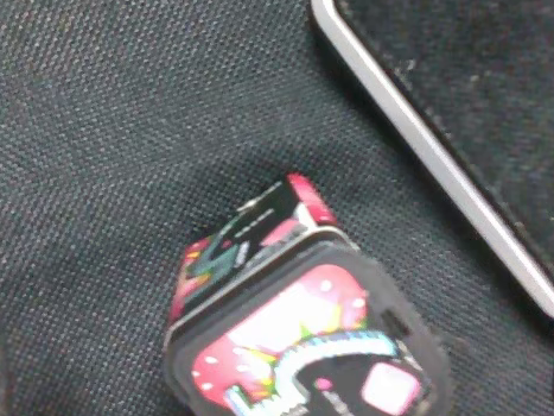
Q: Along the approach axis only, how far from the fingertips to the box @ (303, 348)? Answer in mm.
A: 5mm
